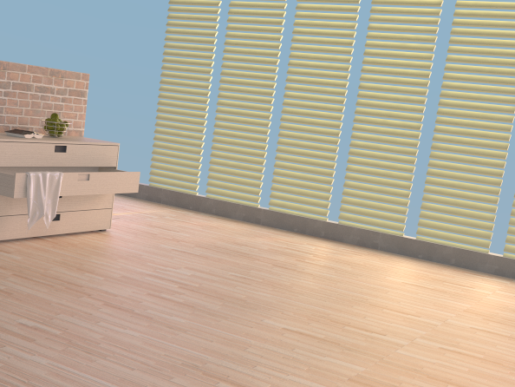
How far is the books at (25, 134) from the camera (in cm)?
473.3
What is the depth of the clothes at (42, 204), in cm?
443.9
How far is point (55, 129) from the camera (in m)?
4.979
